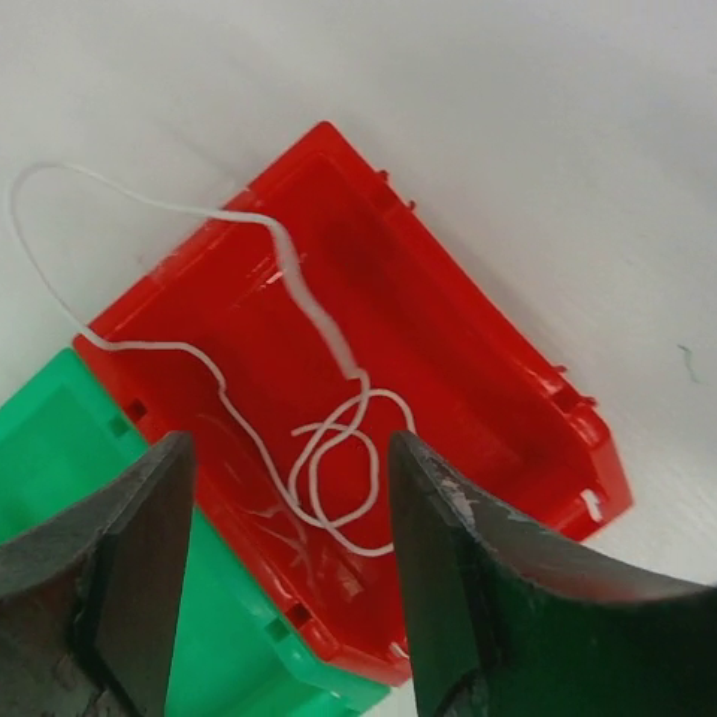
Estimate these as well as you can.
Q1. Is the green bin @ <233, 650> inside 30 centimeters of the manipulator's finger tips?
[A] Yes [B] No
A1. A

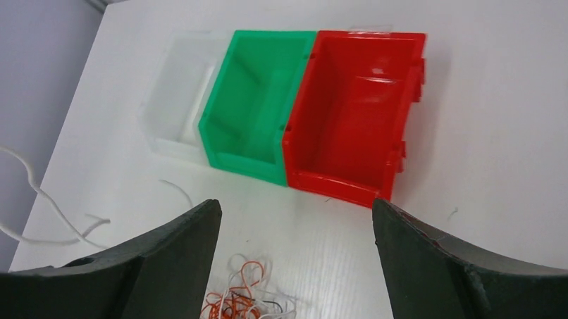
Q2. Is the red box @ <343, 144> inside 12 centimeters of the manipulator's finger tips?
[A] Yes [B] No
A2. B

